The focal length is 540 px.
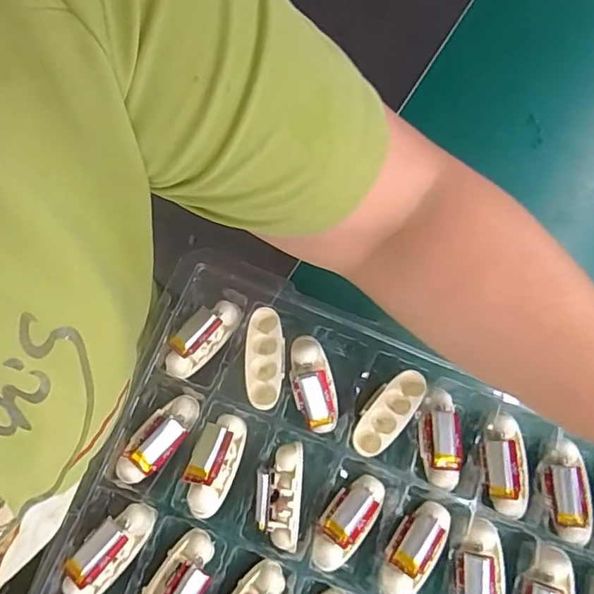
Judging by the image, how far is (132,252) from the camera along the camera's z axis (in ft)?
0.76

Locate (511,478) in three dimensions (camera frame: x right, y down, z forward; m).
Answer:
(0.132, 0.113, 0.359)

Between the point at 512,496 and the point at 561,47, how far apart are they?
46.6 cm

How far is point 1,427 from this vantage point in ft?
0.71

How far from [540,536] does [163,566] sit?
228 millimetres

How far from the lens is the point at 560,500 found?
0.36 meters

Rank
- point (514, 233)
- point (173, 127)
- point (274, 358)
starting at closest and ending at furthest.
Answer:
1. point (173, 127)
2. point (514, 233)
3. point (274, 358)

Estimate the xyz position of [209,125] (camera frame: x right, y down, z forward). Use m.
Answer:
(-0.033, -0.064, 0.195)

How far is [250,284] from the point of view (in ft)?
1.20

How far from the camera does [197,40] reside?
0.563ft

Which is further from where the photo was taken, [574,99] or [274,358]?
[574,99]

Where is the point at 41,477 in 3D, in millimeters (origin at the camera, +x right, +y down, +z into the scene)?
(-120, 85, 245)

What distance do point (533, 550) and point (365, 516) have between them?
11.1 cm

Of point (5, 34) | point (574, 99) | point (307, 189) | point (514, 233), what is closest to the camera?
point (5, 34)

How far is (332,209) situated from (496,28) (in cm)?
47.5

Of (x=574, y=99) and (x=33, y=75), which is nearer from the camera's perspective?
(x=33, y=75)

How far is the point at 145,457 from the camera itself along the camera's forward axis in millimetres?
322

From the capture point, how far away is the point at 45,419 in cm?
22.5

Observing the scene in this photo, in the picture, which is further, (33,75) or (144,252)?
(144,252)

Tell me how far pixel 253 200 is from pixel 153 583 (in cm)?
22.9

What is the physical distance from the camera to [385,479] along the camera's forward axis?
0.36 m

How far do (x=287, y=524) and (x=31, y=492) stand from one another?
6.00 inches

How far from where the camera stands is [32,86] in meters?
0.15
